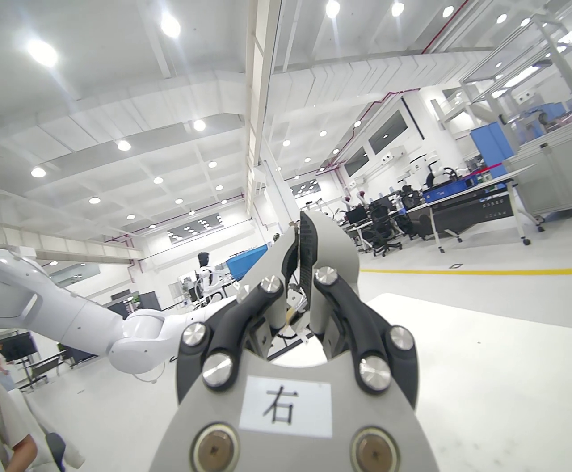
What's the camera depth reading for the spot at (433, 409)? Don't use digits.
Thirty centimetres.
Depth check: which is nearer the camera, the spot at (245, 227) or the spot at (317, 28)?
The spot at (317, 28).
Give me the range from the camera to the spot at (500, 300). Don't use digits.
One hundred forty-nine centimetres.
